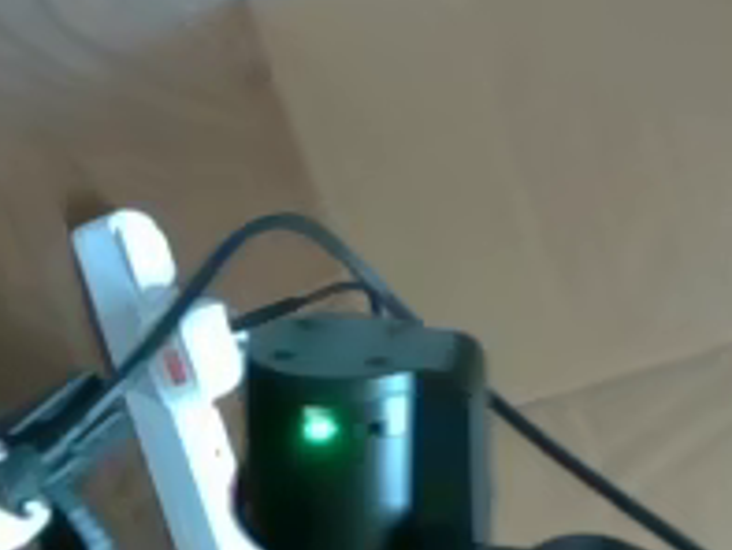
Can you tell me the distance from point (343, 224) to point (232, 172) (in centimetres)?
18.1

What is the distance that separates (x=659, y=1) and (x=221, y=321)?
516 millimetres

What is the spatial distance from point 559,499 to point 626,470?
5.8 centimetres

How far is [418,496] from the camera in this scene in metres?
0.33

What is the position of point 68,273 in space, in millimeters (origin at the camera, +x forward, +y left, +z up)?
(608, 153, 1)

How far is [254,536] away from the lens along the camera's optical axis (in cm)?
33.6

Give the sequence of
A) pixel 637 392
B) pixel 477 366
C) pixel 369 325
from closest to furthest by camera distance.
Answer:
pixel 477 366, pixel 369 325, pixel 637 392

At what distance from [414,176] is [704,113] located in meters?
0.23

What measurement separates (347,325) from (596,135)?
2.182 feet

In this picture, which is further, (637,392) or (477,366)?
(637,392)

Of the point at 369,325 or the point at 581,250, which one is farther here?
the point at 581,250

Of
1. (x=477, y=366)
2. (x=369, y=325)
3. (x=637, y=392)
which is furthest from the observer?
(x=637, y=392)

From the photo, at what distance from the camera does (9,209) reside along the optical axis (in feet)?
1.88

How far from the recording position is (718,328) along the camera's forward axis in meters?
0.96

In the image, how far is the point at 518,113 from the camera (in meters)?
1.00

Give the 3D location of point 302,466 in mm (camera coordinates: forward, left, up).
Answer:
(321, 17, -51)

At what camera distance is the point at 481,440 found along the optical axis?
12.86 inches

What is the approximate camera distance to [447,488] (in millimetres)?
325

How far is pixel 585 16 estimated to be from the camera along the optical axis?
979 mm

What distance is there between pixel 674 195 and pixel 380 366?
689mm

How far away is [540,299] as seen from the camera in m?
1.00

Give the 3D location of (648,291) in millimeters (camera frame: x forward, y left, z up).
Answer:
(974, -219, -13)
